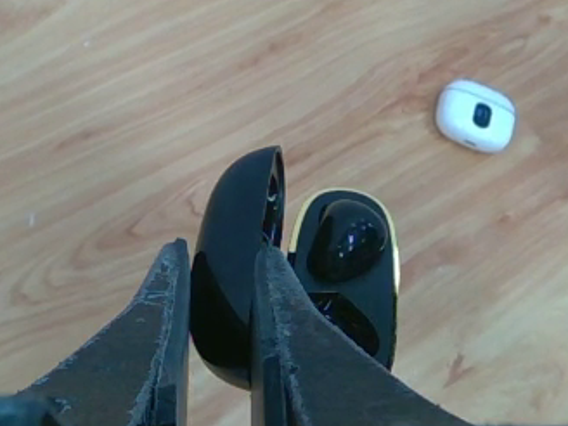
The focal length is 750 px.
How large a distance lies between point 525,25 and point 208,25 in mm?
250

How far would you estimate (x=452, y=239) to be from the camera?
495 millimetres

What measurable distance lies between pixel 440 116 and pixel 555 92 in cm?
11.0

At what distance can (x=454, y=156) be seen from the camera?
1.706 ft

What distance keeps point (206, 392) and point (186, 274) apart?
0.30 m

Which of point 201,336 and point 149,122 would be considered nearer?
point 201,336

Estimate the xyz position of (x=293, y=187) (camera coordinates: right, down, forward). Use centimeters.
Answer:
(0.5, -1.6, 47.8)

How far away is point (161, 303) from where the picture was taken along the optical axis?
0.11m

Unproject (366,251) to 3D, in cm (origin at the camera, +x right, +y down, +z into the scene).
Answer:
(1.7, 0.8, 16.0)

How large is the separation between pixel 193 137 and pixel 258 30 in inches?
3.90

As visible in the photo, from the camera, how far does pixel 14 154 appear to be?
436 mm

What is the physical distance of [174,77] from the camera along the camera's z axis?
1.588 feet

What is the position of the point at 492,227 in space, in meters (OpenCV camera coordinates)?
(0.137, 0.009, 0.508)

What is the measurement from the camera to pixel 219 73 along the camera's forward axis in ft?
1.62

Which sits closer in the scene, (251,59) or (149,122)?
(149,122)

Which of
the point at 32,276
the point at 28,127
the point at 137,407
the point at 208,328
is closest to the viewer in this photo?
the point at 137,407

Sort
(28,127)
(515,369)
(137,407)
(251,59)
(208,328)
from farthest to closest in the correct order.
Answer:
1. (251,59)
2. (515,369)
3. (28,127)
4. (208,328)
5. (137,407)

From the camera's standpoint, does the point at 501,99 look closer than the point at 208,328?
No

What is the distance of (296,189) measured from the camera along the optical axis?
47.8 centimetres

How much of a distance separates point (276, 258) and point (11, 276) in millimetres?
316

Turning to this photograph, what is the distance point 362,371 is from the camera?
0.295 ft

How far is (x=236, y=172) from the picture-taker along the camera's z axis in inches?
6.05

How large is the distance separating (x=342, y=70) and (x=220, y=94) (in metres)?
0.09
